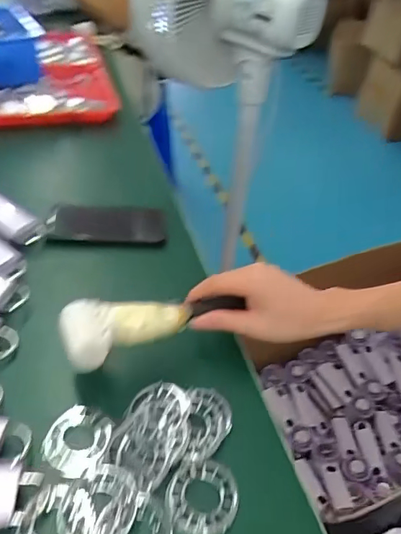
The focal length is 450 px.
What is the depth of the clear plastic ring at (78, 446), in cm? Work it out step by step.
Edge pixels: (100, 410), (53, 469)
Physical size ≈ 6.6 cm
Size in pixels = √((100 - 53)² + (469 - 410)²) = 75 px
Distance from the camera = focal length × physical size / size in pixels = 450 × 6.6 / 75 = 39.6 cm
